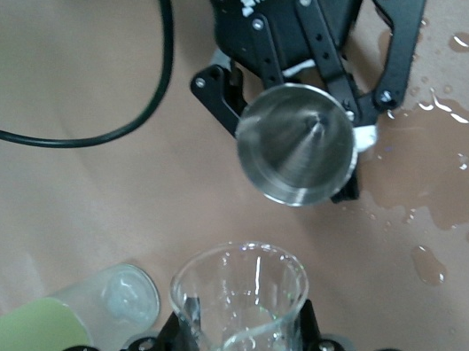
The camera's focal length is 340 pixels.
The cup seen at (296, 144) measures 5.2 centimeters across.
